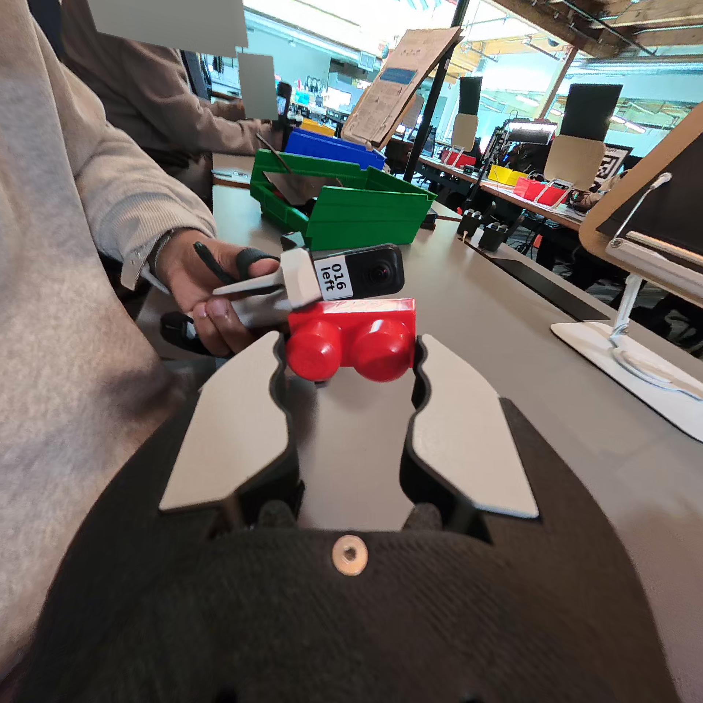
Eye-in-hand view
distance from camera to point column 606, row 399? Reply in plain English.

From the viewpoint of this photo, point column 606, row 399 is 35.2 centimetres away.

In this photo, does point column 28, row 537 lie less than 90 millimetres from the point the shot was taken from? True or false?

False

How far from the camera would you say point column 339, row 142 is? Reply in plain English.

Seen from the camera, point column 339, row 142 lies at a depth of 94.6 centimetres.

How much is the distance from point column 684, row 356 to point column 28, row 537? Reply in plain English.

A straight line from point column 684, row 356 to point column 28, row 537 would be 81.9 centimetres long.

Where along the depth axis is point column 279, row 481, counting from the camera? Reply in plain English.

Relative to the camera, point column 279, row 481 sits at a depth of 7.1 centimetres.

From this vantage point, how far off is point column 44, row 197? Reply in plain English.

Seen from the camera, point column 44, row 197 lies at a depth of 21.2 centimetres.

